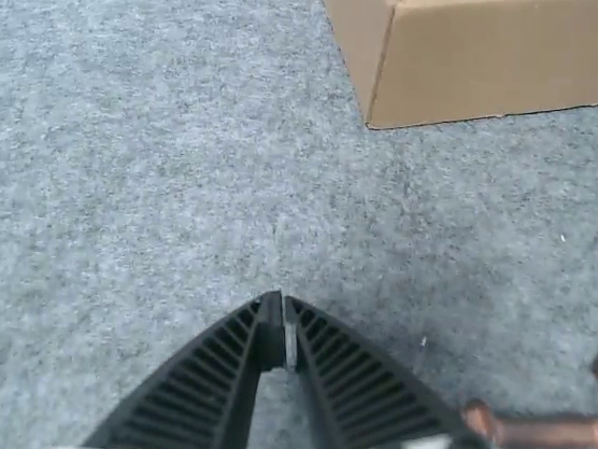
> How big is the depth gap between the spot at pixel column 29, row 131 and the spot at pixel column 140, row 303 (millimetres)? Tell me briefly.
It's 37 mm farther away.
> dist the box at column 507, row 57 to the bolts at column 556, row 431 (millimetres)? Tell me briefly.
Looks like 150 mm.
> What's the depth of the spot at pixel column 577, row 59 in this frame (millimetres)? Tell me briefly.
The depth is 214 mm.
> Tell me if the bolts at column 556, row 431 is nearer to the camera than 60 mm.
No
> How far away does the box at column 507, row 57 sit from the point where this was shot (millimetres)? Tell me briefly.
Estimated at 210 mm.
